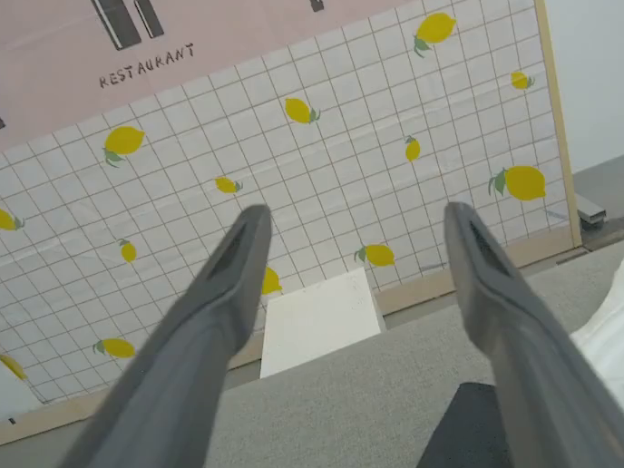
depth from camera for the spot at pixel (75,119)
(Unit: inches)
31.6 in.
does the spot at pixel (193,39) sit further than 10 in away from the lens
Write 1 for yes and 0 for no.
1
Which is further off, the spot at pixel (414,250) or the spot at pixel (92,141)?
The spot at pixel (414,250).
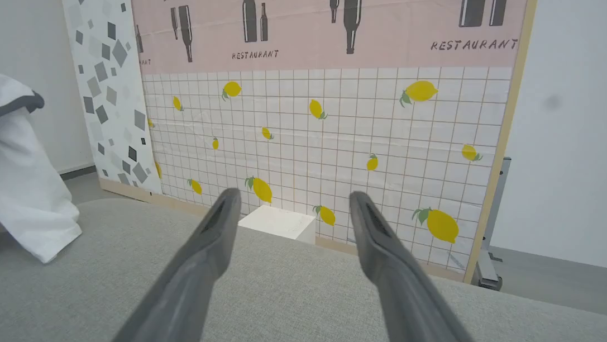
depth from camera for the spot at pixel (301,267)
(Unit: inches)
13.7 in.
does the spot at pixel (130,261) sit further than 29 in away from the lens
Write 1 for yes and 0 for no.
0
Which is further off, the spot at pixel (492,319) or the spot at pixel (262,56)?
The spot at pixel (262,56).
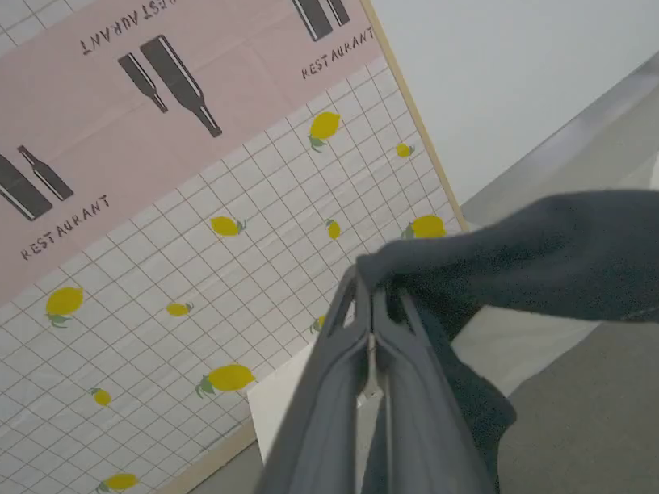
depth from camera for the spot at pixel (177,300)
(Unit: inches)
33.2 in.
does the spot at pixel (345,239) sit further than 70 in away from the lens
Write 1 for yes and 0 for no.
0
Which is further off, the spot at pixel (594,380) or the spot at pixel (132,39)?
The spot at pixel (132,39).
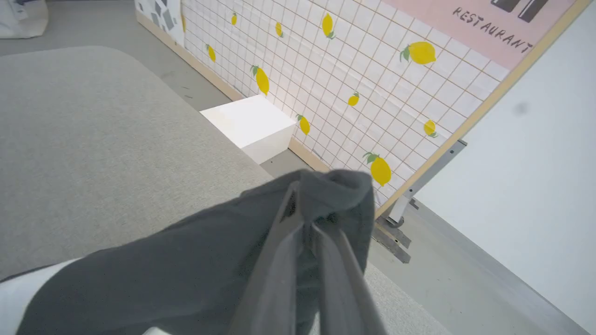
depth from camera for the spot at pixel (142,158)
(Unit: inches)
13.8 in.
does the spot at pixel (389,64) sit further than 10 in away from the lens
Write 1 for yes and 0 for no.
1
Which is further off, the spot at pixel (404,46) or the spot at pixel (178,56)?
The spot at pixel (178,56).
